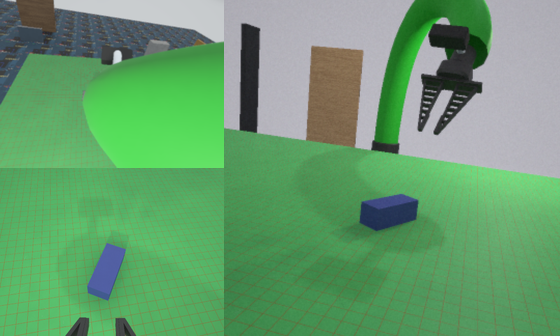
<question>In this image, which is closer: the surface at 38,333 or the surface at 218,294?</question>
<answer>the surface at 38,333</answer>
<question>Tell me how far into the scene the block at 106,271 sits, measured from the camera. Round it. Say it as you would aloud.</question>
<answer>twenty-five centimetres</answer>
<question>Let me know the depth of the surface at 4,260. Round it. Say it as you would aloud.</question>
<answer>twenty-eight centimetres</answer>
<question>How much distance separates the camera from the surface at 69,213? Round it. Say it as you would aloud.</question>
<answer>thirty-four centimetres</answer>
